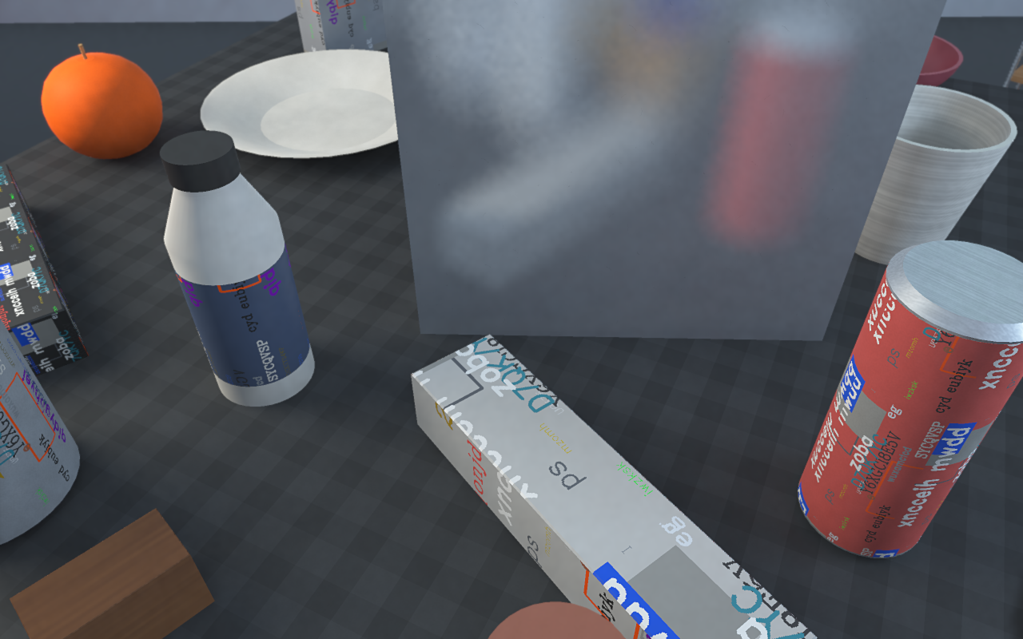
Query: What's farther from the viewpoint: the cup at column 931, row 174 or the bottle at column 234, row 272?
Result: That would be the cup.
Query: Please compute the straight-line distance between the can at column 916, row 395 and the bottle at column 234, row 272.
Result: Looks like 10.9 inches.
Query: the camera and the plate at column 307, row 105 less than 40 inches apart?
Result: Yes
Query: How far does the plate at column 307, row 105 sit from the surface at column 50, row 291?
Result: About 11.7 inches, straight-line.
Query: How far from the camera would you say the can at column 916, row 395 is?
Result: The camera is 10.3 inches from the can at column 916, row 395.
